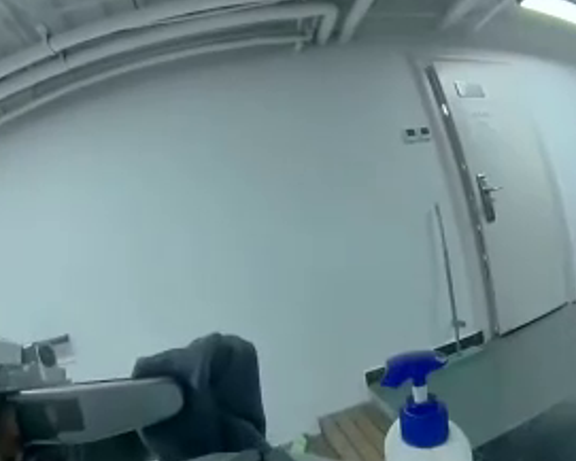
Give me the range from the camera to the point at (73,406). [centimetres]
14.6cm
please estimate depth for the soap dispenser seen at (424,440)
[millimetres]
156mm
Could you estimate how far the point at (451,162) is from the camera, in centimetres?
211.1cm
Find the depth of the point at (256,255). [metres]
1.820m
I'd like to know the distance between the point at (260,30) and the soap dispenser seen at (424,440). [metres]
2.321m
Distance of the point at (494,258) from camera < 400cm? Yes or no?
yes
